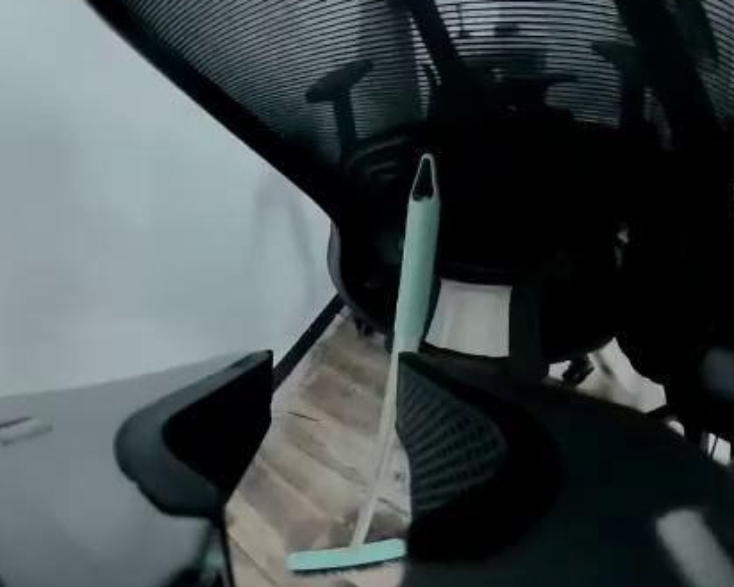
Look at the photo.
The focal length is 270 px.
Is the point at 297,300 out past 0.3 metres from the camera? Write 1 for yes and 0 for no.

1

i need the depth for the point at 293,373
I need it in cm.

approx. 78.7 centimetres

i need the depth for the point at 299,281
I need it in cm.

approx. 70.4 centimetres

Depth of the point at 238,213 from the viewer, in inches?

approx. 19.4 inches

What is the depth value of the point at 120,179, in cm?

approx. 28.8 centimetres

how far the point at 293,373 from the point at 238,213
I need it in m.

approx. 0.498 metres

